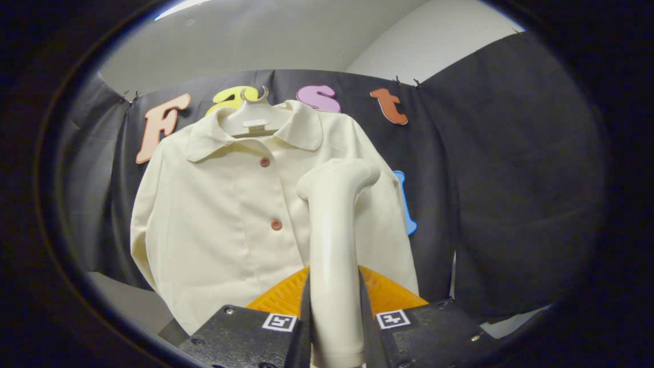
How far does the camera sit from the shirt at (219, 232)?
20.2 centimeters
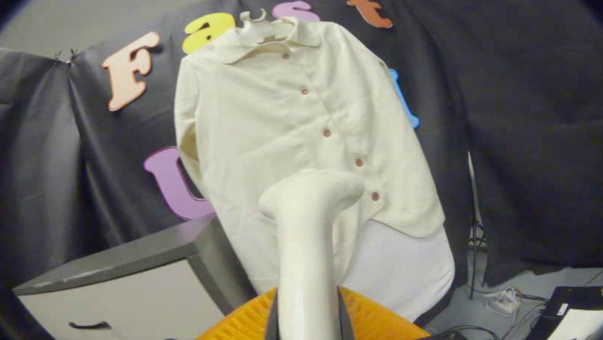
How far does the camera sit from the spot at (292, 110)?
41.4 centimeters
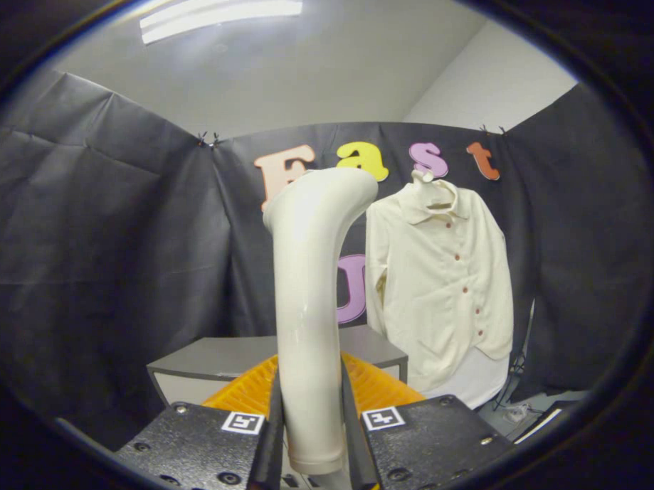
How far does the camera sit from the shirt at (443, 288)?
52.1 centimeters
